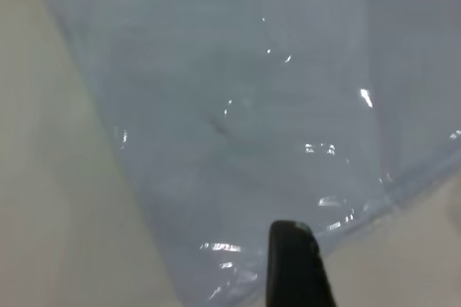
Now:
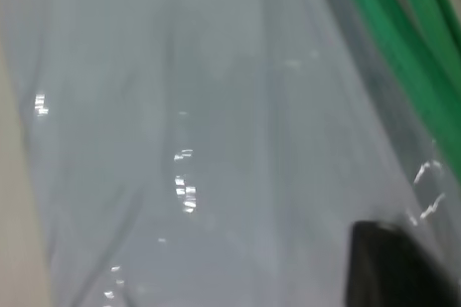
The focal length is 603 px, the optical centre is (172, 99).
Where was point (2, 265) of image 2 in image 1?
[23, 151]
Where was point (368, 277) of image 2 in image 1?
on the gripper
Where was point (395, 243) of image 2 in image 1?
on the gripper
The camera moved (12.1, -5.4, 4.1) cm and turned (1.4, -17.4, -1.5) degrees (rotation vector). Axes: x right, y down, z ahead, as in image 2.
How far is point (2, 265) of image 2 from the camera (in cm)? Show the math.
In image 1: (23, 151)
Lens distortion: small
With the camera's turn undone = (23, 151) rotated by (-1.4, 17.4, 1.5) degrees = (207, 163)
Shift in x = 207 − 2 = 205 px
Pixels from centre = 207 − 172 = 35 px
Depth = (focal length × move right − pixels from centre × move ahead) ÷ shift = (603 × 12.1 − 35 × 4.1) ÷ 205 = (7296.3 − 143.5) ÷ 205 = 7152.8 ÷ 205 = 34.9 cm
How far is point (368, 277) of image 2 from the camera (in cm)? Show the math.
In image 1: it moves with the camera, so can't triangulate
Depth ≈ 10.7 cm
